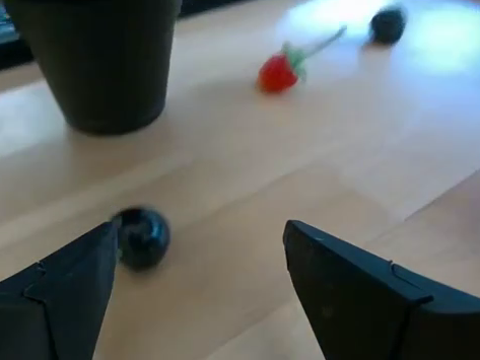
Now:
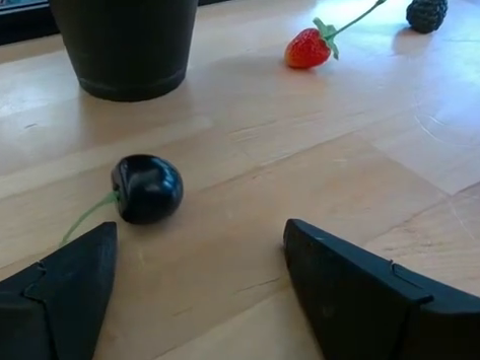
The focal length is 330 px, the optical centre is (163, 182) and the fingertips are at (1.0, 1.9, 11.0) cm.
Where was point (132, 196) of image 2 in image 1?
[123, 246]
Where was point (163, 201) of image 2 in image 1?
[153, 249]
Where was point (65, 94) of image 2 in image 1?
[54, 130]
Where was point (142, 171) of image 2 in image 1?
[134, 225]
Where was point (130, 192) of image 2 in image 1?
[121, 243]
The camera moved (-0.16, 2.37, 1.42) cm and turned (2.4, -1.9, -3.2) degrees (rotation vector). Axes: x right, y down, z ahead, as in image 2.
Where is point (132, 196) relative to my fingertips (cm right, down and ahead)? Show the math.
Match in image 1: (123, 246)
Lens distortion: small
Without the rotation = (123, 246) rotated by (-2.4, 1.9, 3.2) degrees = (130, 258)
Disparity in y = 258 - 196 = 62 px
Pixels from centre = 258 - 182 = 76 px
Depth = (focal length * move down - pixels from centre * move ahead) / disparity = (330 * 2.37 - 76 * 1.42) / 62 = (782.1 - 107.92) / 62 = 674.18 / 62 = 10.9 cm
Right of the camera = (x - centre x) * depth / focal length = (132 - 163) * 10.9 / 330 = -1.0 cm
Down from the camera = (y - centre y) * depth / focal length = (196 - 182) * 10.9 / 330 = 0.5 cm
From the fingertips = (right, down, depth) - fingertips = (-1.0, 0.5, 10.9) - (1.0, 1.9, 11.0) = (-2.0, -1.4, -0.1) cm
If I closed now, would that point be between the fingertips? maybe
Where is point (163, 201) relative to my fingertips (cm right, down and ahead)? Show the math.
Match in image 1: (153, 249)
Lens distortion: small
Without the rotation = (153, 249) rotated by (-2.4, 1.9, 3.2) degrees = (160, 263)
Disparity in y = 263 - 201 = 62 px
Pixels from centre = 263 - 182 = 81 px
Depth = (focal length * move down - pixels from centre * move ahead) / disparity = (330 * 2.37 - 81 * 1.42) / 62 = (782.1 - 115.02) / 62 = 667.08 / 62 = 10.8 cm
Right of the camera = (x - centre x) * depth / focal length = (163 - 163) * 10.8 / 330 = 0.0 cm
Down from the camera = (y - centre y) * depth / focal length = (201 - 182) * 10.8 / 330 = 0.6 cm
From the fingertips = (right, down, depth) - fingertips = (0.0, 0.6, 10.8) - (1.0, 1.9, 11.0) = (-1.0, -1.3, -0.2) cm
If I closed now, would that point be between the fingertips? maybe
